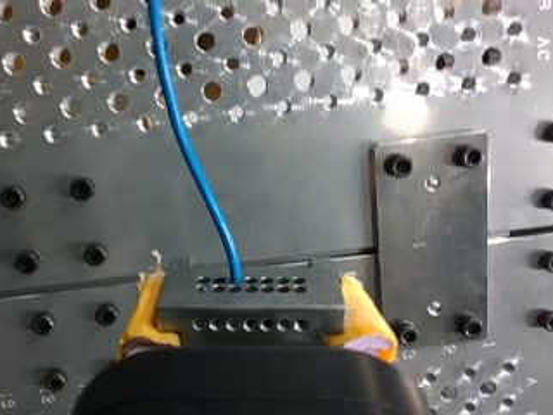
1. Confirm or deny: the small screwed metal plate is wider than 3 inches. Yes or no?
No
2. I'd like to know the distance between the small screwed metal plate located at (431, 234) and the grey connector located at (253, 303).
~6 inches
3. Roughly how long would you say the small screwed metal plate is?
~4 inches
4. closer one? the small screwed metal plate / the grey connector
The grey connector
